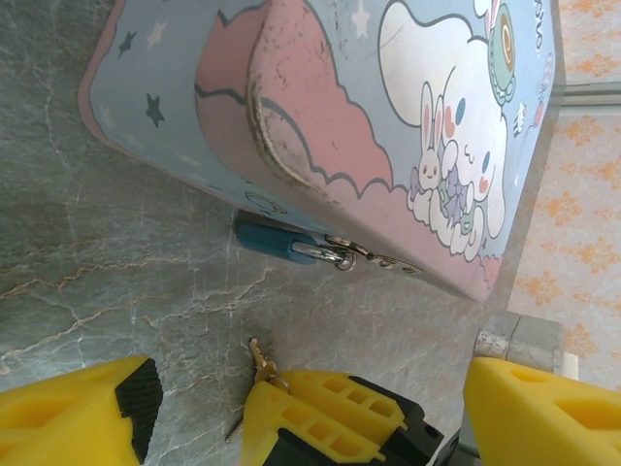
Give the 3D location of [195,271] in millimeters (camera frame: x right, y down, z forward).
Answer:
(-41, 14, 142)

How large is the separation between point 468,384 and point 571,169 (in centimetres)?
70.9

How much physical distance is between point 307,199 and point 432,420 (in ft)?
1.389

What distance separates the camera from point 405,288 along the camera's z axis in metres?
0.288

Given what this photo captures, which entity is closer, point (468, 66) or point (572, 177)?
point (468, 66)

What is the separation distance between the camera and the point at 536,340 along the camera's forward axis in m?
0.114

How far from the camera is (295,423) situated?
0.498 feet

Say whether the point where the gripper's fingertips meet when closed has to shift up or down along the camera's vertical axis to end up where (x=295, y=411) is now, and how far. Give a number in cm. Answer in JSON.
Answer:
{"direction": "down", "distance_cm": 3.9}

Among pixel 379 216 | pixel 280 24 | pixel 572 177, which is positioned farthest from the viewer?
pixel 572 177

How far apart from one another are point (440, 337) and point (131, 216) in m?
0.333

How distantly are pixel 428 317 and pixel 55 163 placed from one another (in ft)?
1.019

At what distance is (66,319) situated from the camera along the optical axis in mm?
111

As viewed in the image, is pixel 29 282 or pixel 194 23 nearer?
pixel 194 23

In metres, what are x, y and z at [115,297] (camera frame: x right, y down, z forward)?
(-0.060, 0.020, 0.121)

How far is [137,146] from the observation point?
3.83 inches

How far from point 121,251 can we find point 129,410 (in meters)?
0.054

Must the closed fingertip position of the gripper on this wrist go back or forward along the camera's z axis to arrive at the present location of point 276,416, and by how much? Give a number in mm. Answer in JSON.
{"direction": "forward", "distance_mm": 57}

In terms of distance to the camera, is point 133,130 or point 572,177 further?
point 572,177

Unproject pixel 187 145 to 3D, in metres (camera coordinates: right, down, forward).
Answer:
(-0.023, -0.018, 0.075)

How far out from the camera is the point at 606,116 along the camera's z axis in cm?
63.7

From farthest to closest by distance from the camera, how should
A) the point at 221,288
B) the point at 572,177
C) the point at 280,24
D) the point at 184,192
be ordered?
the point at 572,177
the point at 221,288
the point at 184,192
the point at 280,24

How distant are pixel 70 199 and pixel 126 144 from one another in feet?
0.077

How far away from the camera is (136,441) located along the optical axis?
0.084 meters

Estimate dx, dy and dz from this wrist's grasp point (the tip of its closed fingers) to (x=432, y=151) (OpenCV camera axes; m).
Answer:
(0.032, -0.056, 0.007)

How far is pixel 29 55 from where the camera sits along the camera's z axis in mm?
93

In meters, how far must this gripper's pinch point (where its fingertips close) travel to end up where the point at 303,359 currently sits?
0.116

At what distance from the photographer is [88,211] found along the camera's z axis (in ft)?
0.360
